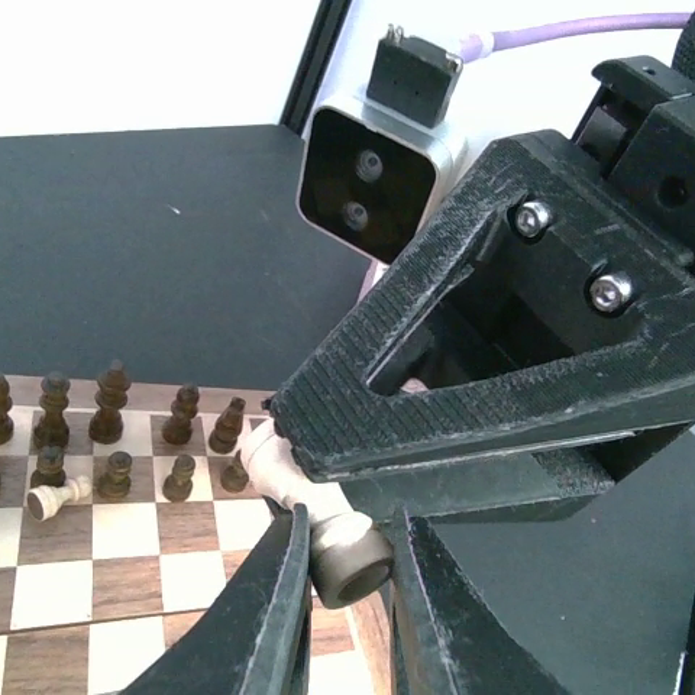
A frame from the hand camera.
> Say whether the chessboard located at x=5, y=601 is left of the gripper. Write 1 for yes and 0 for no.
1
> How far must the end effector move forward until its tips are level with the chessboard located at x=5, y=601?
93 millimetres
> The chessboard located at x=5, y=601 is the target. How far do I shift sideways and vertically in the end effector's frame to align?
left: 147 millimetres; down: 126 millimetres
